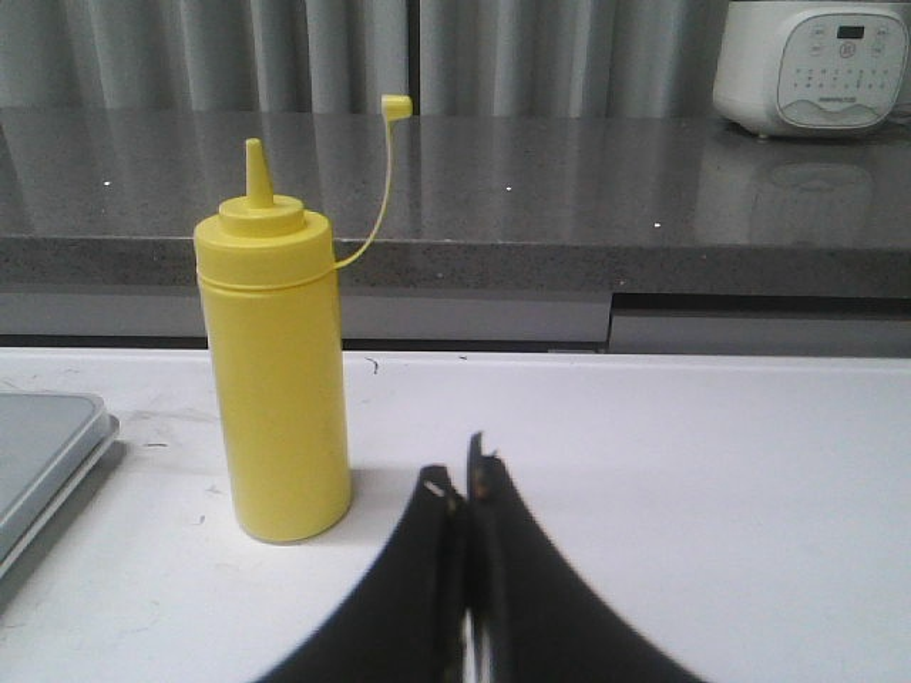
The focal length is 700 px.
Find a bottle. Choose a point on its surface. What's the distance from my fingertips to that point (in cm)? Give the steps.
Where the fingertips would meet: pixel (469, 517), depth ≈ 11.7 cm
Bottle: pixel (266, 276), depth ≈ 30.3 cm
Forward = object depth − fingertip depth = 30.3 − 11.7 = 18.6 cm
Right of the fingertips ≈ -8.3 cm
Down from the fingertips ≈ -5.3 cm
Distance = √(forward² + right² + down²) = √(18.6² + (-8.3)² + (-5.3)²) = 21.0 cm
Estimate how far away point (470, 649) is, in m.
0.114
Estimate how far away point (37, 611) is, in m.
0.325
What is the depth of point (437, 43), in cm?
104.5
